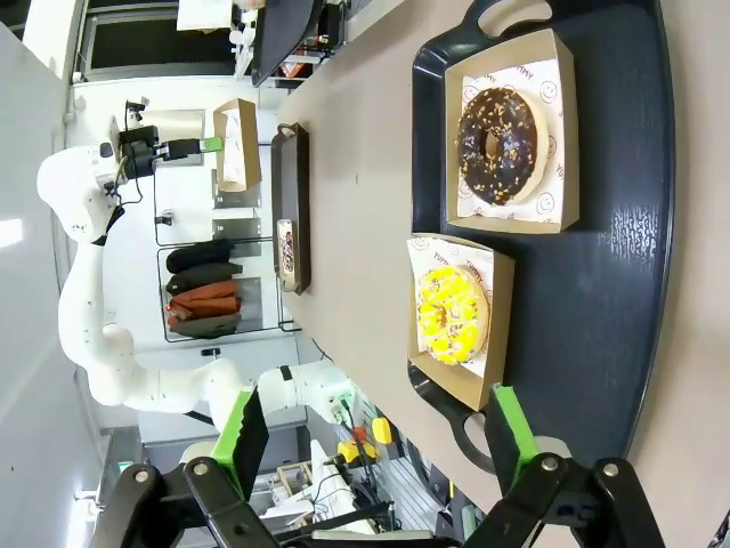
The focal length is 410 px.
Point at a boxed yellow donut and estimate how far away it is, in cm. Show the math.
Position in the image: (462, 279)
Edge pixels: (460, 239), (460, 400)
Apparent size = 400 - 239 = 161 px
Real size ≈ 15.1 cm
Depth = focal length × real size / apparent size = 410 × 15.1 / 161 = 38.5 cm
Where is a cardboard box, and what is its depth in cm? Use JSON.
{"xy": [242, 136], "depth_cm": 58.7}
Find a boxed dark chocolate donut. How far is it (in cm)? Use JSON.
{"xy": [510, 145], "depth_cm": 27.9}
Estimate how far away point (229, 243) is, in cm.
402.4
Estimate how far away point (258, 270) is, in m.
4.30
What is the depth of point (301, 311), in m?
1.01
